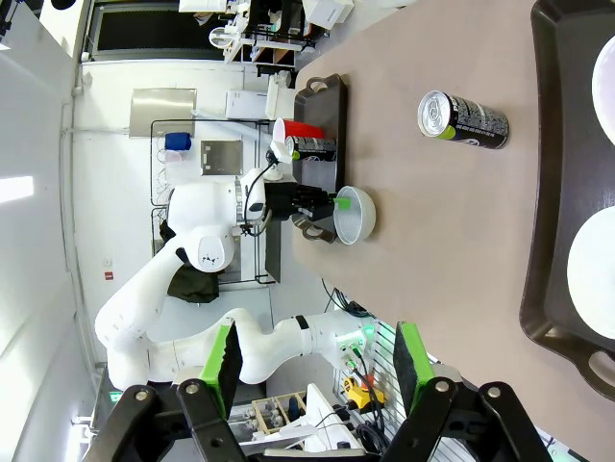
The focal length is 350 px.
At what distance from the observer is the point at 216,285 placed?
4.02m

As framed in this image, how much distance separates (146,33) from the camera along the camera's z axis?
344.7cm

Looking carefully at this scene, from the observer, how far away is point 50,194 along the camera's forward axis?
303.8 cm

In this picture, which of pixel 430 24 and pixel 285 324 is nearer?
pixel 430 24

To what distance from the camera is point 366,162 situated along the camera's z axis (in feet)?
2.21

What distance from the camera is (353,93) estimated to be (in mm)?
698

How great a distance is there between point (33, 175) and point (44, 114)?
66.5cm

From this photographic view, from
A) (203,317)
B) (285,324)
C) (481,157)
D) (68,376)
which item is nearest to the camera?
(481,157)

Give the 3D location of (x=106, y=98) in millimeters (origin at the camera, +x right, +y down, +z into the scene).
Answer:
(-2512, -1704, 3505)

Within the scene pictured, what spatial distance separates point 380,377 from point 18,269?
3.20m

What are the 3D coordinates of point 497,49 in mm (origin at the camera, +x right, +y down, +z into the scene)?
(237, -242, 358)

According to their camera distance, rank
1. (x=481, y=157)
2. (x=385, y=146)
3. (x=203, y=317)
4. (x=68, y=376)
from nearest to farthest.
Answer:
(x=481, y=157) < (x=385, y=146) < (x=68, y=376) < (x=203, y=317)

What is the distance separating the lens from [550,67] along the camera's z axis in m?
0.28

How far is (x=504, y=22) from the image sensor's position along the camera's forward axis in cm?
33.4

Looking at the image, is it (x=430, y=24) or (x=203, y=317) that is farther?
(x=203, y=317)

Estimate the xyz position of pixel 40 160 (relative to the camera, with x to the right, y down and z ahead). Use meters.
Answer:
(-2.772, -0.799, 2.739)

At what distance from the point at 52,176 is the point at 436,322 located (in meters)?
4.03

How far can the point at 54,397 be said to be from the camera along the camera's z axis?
8.977 ft

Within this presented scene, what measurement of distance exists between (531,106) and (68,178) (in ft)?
14.90

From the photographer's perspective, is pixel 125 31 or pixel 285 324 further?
pixel 125 31

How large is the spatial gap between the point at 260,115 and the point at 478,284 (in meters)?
3.87

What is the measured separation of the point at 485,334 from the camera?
419mm

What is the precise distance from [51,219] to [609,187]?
4.24 metres
